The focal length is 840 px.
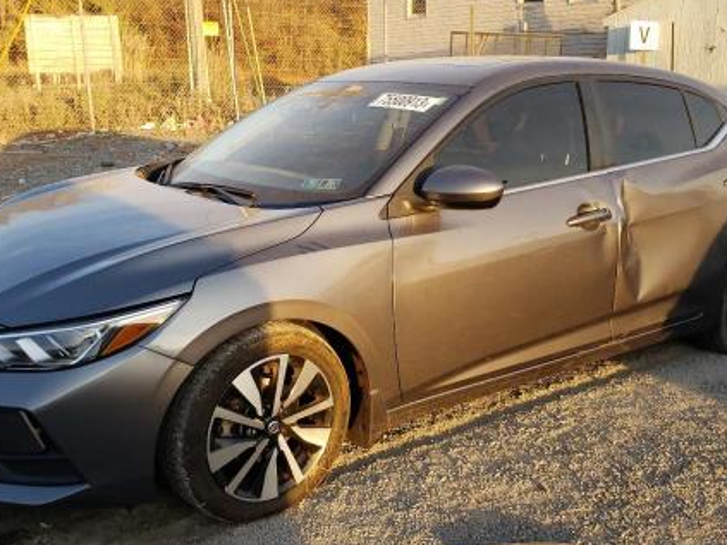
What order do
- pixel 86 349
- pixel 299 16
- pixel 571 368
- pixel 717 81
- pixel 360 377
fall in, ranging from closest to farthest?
pixel 86 349, pixel 360 377, pixel 571 368, pixel 717 81, pixel 299 16

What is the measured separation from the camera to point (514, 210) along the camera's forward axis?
350 centimetres

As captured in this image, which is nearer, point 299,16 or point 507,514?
point 507,514

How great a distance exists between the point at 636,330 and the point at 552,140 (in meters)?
1.04

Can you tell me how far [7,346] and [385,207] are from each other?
1415mm

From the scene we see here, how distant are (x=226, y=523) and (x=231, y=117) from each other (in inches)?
528

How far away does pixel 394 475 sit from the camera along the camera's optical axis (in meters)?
3.36

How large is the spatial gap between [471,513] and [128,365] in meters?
1.35

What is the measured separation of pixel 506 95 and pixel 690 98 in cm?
130

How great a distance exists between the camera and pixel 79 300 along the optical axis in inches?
105

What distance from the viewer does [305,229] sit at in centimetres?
306

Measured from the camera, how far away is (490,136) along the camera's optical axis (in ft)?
11.7

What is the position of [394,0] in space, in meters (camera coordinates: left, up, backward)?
(-1.02, 8.94, -27.89)

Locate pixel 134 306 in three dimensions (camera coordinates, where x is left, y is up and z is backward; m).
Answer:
(0.73, -0.11, -2.67)

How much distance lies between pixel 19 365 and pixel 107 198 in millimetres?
1208

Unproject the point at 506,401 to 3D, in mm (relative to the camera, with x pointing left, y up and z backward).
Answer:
(-696, -629, -4098)

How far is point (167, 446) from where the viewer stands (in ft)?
9.02

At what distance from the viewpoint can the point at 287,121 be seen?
4.08 m

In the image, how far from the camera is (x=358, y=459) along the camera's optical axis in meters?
3.51

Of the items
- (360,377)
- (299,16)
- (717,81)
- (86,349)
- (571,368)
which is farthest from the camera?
(299,16)

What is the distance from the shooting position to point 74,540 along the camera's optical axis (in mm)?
2922

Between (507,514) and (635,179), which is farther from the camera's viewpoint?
(635,179)

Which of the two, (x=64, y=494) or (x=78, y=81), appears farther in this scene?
(x=78, y=81)
